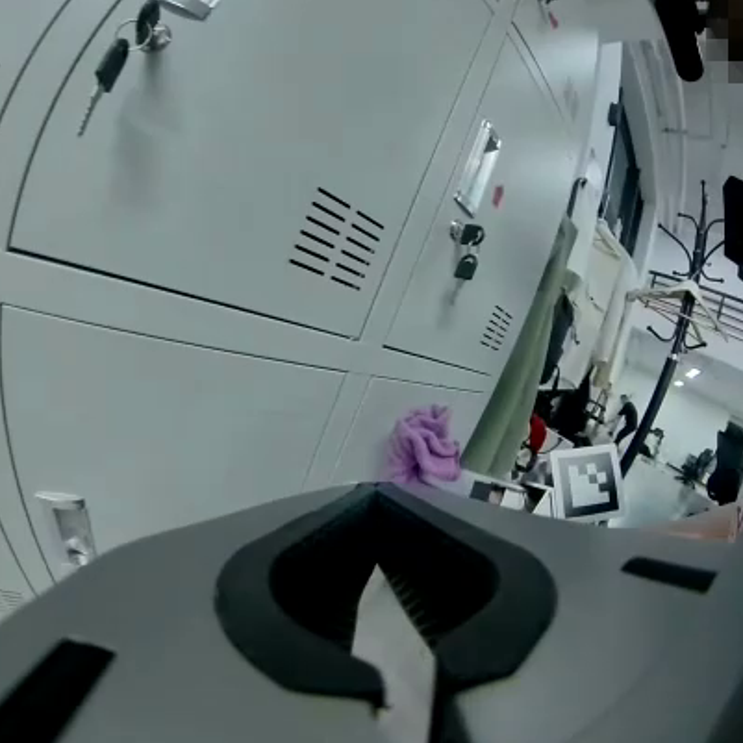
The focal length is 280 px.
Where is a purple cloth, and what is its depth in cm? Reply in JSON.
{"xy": [423, 454], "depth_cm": 24.8}
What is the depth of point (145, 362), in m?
0.153
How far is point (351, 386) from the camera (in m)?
0.268
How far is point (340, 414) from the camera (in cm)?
27.3
